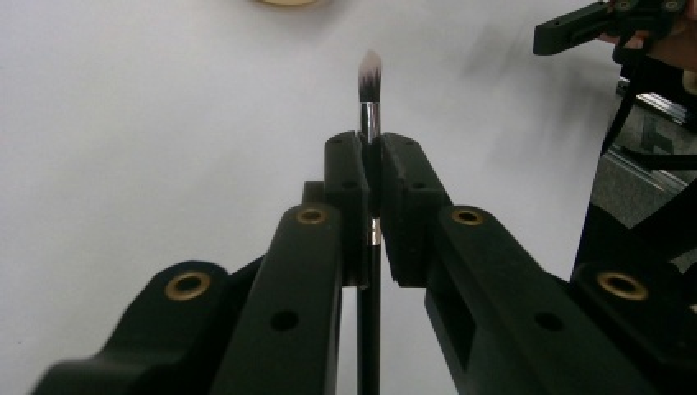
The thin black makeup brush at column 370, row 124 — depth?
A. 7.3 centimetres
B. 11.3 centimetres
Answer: B
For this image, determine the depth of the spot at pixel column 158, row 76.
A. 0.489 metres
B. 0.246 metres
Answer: B
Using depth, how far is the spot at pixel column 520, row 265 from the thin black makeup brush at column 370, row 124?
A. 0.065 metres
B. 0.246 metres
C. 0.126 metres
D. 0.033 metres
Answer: A
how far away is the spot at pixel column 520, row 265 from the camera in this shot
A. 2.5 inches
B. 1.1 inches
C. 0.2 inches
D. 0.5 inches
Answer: A
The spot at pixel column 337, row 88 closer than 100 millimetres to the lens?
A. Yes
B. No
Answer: B
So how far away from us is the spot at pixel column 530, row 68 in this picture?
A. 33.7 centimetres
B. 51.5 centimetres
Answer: A
